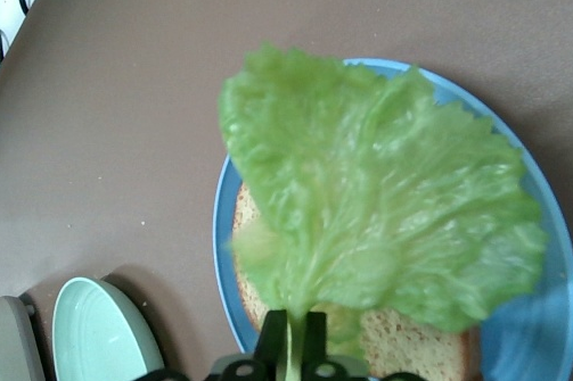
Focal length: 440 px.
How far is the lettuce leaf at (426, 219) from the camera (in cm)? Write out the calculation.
Real size ≈ 10.6 cm
Endpoints: (235, 257), (533, 198)
Apparent size = √((533 - 235)² + (257 - 198)²) = 304 px
Distance = focal length · real size / apparent size = 440 · 10.6 / 304 = 15.3 cm
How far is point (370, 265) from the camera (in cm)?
14.3
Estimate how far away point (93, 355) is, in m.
0.431
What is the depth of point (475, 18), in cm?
19.1
